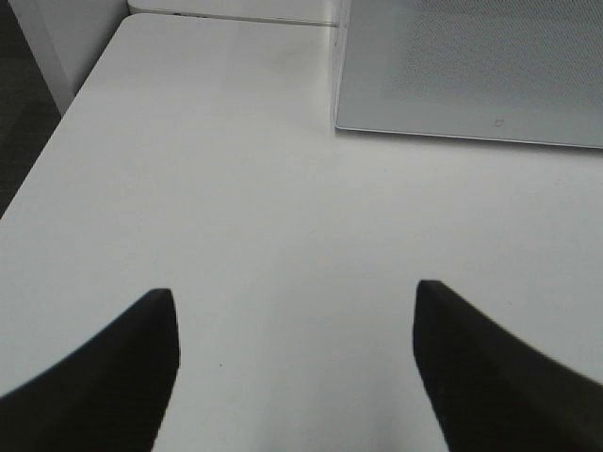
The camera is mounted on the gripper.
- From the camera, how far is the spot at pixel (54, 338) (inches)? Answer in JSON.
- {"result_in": 14.8}
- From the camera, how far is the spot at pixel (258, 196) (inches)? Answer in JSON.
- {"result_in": 18.9}
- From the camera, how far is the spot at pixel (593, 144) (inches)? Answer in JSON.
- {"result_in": 20.3}
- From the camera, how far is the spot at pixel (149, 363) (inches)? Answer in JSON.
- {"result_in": 3.9}
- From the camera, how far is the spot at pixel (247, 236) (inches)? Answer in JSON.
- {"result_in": 17.6}
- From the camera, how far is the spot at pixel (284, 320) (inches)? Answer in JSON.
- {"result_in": 15.4}
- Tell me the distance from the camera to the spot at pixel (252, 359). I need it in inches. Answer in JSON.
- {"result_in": 14.5}
